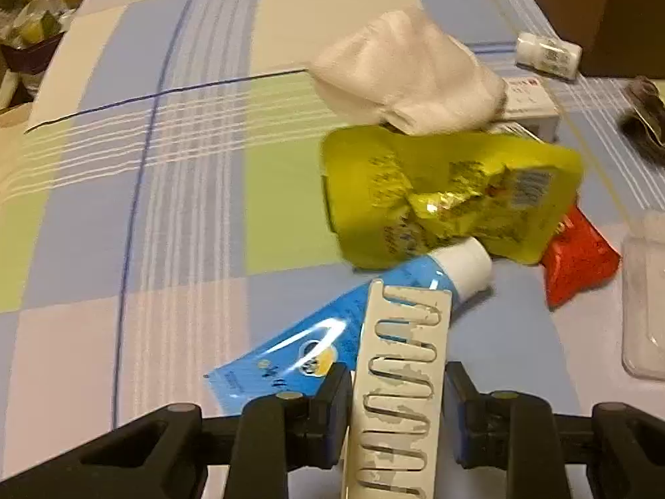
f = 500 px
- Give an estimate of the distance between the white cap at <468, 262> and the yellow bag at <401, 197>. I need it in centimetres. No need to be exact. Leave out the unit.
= 4
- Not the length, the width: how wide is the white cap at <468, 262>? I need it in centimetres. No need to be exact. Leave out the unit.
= 2
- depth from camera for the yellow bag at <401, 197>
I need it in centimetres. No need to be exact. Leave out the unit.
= 21
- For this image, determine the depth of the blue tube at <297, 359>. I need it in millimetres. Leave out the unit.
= 218
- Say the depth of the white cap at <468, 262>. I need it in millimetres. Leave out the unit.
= 223
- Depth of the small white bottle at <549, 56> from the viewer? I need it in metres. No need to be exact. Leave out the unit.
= 0.33
